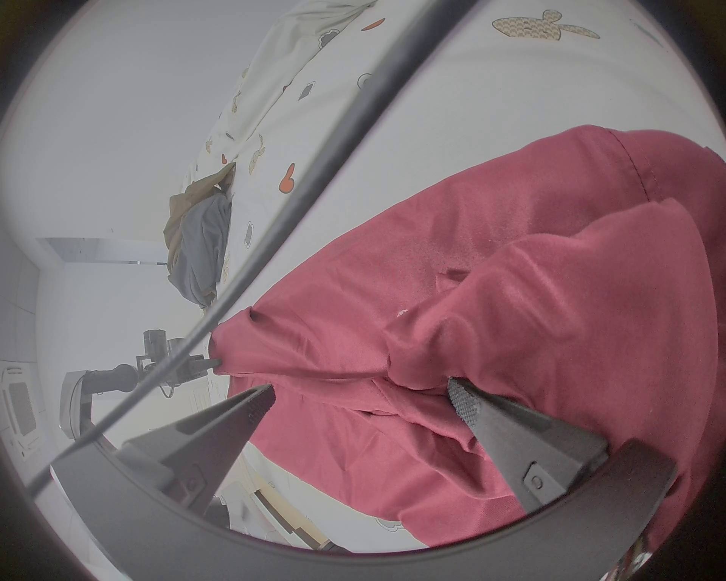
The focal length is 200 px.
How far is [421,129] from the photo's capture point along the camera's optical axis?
101 millimetres

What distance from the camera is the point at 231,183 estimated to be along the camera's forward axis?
46.6 cm

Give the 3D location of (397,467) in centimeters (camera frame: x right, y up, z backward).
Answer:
(2.1, -10.6, -9.2)

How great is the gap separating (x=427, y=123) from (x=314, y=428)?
0.811 ft

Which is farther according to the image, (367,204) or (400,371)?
(367,204)

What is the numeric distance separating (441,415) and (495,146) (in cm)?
13.6

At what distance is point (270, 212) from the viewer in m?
0.243

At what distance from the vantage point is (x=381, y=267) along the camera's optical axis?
11.0 cm

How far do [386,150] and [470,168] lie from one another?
7.0cm

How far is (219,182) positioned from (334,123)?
0.515 metres

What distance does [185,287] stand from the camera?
0.440 meters

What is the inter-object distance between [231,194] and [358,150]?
496mm

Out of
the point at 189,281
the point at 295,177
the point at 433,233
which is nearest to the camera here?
the point at 433,233

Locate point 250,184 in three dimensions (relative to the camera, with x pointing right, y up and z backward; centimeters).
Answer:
(-22.1, 20.9, -32.6)

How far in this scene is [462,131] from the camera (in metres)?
0.085

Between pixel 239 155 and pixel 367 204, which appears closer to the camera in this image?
pixel 367 204

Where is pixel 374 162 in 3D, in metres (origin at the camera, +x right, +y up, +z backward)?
(0.009, 0.093, -0.126)

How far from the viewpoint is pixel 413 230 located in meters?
0.098

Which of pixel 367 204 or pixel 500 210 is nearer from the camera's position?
pixel 500 210

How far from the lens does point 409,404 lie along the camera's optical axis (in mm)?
85

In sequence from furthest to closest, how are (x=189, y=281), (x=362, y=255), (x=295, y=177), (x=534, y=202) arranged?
(x=189, y=281)
(x=295, y=177)
(x=362, y=255)
(x=534, y=202)

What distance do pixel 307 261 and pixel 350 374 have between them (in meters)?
0.088

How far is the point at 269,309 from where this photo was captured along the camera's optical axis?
180mm
